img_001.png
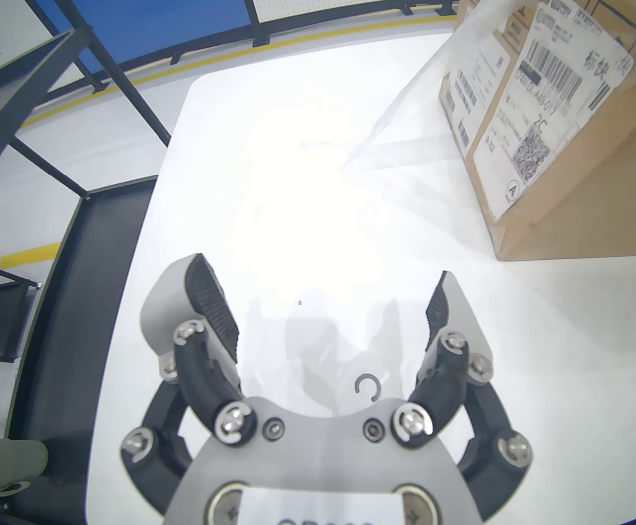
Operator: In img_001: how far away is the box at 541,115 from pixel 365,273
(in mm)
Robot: 156 mm
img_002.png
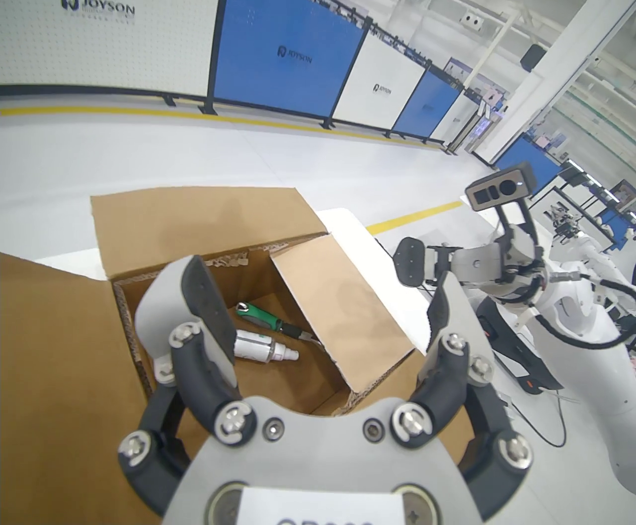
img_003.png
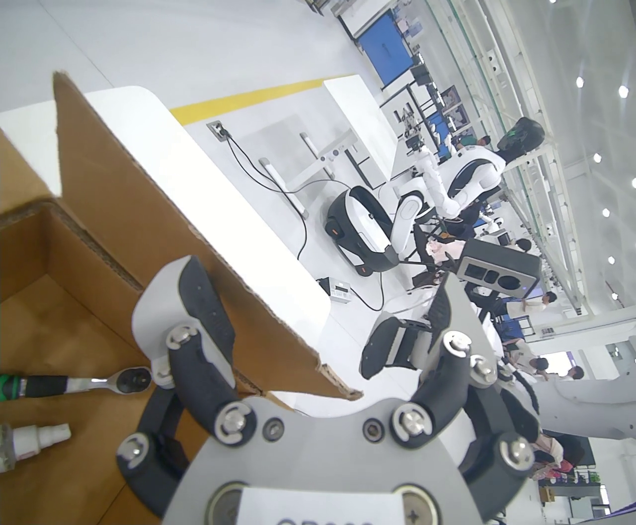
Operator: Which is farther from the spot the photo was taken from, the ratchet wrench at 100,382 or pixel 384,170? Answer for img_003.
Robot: pixel 384,170
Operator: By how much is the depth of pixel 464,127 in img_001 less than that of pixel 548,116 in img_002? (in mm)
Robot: 4617 mm
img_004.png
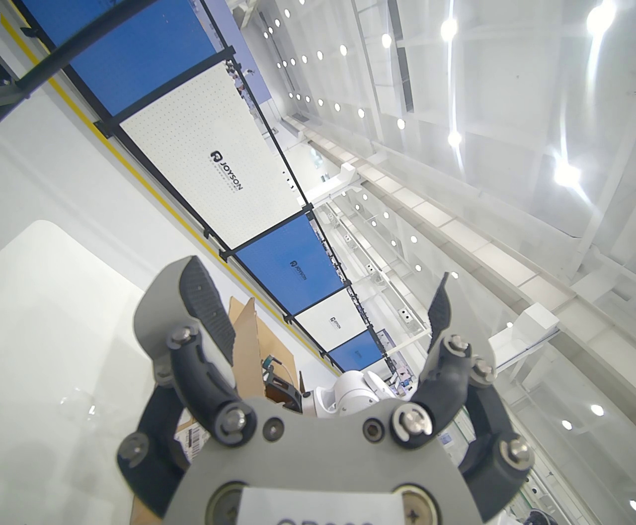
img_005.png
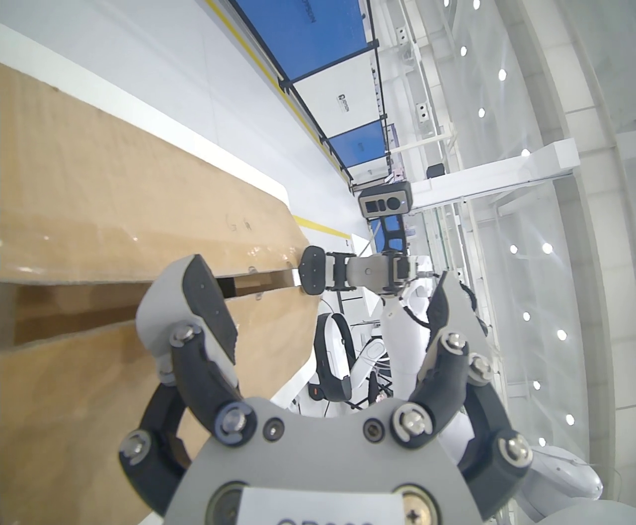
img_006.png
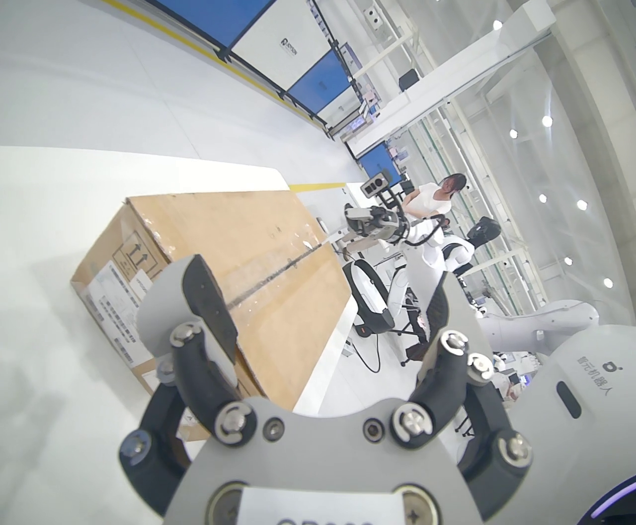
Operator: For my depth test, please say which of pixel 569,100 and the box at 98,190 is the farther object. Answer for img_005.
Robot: pixel 569,100
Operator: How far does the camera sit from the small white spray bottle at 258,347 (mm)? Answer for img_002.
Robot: 364 mm
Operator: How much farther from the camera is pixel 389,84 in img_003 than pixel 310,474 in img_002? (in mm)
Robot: 5373 mm
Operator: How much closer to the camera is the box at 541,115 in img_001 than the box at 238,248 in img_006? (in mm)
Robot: 129 mm
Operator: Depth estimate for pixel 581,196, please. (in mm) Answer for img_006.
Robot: 4713 mm
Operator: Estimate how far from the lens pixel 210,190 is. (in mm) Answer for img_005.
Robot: 211 mm
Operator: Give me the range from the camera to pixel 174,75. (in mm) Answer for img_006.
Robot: 1666 mm
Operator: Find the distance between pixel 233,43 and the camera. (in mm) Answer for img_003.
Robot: 1796 mm
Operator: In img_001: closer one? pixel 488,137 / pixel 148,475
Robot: pixel 148,475
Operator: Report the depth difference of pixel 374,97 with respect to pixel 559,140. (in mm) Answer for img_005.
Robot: -1668 mm
